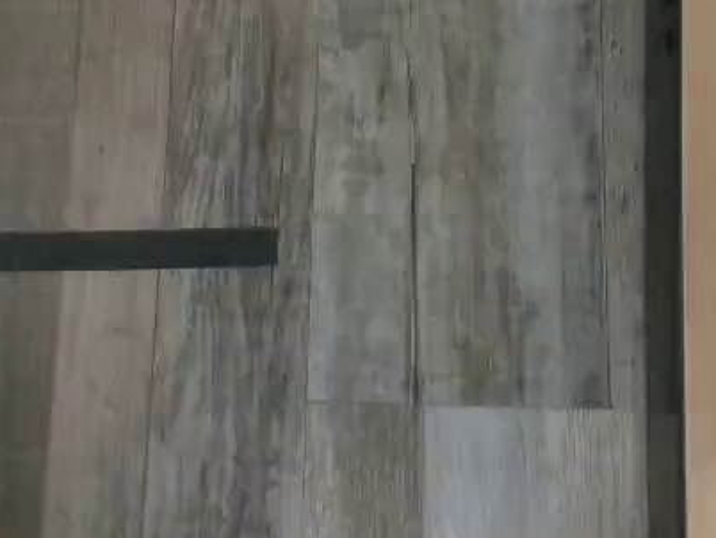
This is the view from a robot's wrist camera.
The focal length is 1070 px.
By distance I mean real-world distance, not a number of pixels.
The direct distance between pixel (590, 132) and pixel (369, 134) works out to 10.3 centimetres.
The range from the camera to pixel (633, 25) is 50.2 centimetres.
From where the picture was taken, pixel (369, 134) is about 50.3 centimetres away.
